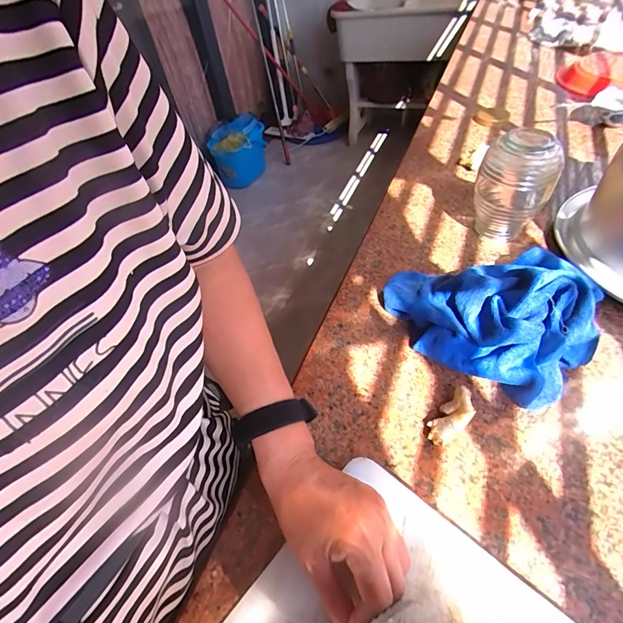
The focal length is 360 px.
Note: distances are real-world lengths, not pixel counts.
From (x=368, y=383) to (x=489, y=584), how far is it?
0.668 feet

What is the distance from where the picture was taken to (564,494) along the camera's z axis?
335 mm

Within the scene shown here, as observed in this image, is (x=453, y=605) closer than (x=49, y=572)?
No

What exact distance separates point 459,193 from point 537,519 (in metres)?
0.523

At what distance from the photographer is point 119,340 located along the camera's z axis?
0.618 feet

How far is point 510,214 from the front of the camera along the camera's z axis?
53.3 centimetres

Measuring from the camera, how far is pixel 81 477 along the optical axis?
18.5 centimetres

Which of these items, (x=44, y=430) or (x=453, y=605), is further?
(x=453, y=605)

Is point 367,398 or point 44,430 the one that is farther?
point 367,398

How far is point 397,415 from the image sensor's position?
0.394 meters

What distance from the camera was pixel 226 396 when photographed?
32.6cm

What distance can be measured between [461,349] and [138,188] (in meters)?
0.359

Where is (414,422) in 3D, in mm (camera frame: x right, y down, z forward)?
(111, 119, 388)

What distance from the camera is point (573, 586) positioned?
292mm

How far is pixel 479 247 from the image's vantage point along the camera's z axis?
1.853 feet

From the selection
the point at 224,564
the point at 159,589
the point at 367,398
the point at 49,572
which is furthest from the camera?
the point at 367,398

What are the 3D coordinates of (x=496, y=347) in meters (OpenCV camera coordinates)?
(0.204, 0.039, 0.397)

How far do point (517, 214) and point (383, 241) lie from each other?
0.637 ft

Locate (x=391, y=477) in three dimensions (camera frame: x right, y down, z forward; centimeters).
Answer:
(7.4, 15.5, 33.5)

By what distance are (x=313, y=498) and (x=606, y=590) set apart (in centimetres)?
25.2

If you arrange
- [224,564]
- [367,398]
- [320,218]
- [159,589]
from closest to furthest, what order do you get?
1. [159,589]
2. [224,564]
3. [367,398]
4. [320,218]

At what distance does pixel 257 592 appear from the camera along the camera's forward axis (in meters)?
0.289

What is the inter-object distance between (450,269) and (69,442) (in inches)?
19.69
